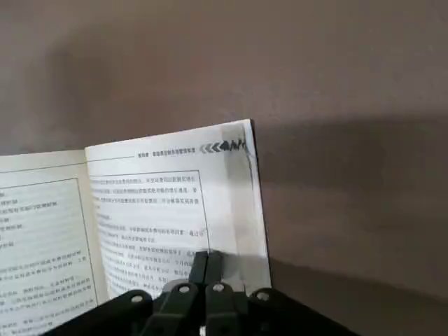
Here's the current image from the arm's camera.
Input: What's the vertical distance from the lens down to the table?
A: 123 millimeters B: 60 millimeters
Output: A
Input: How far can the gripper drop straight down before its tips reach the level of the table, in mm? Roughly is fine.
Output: 15 millimeters
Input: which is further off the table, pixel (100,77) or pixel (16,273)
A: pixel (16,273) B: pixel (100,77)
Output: A
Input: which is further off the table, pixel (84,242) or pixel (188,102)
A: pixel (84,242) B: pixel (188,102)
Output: A
